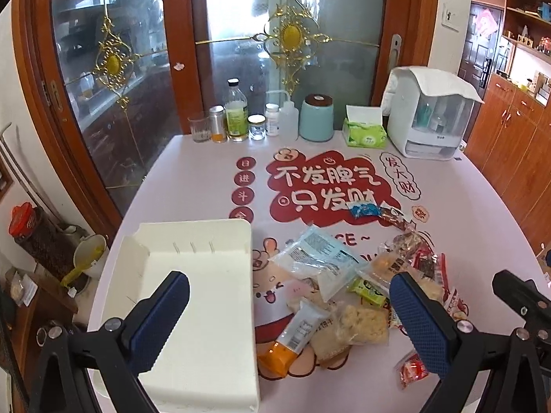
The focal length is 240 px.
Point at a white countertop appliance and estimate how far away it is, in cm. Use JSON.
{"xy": [429, 116], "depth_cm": 60.6}
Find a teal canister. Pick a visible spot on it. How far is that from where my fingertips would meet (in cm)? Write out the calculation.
Where the fingertips would meet: at (286, 268), depth ≈ 13.1 cm
Teal canister: at (317, 116), depth ≈ 68.5 cm
Forward = object depth - fingertip depth = 68.5 - 13.1 = 55.4 cm
Right of the fingertips ≈ 9.3 cm
Down from the fingertips ≈ -30.2 cm
Distance = √(forward² + right² + down²) = √(55.4² + 9.3² + (-30.2)²) = 63.8 cm
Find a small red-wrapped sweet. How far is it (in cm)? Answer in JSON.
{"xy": [411, 369], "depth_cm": 27.1}
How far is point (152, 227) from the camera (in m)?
0.39
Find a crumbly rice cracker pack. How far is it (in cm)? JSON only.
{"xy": [362, 326], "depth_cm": 32.1}
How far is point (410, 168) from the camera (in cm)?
67.0
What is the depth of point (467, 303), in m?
0.36
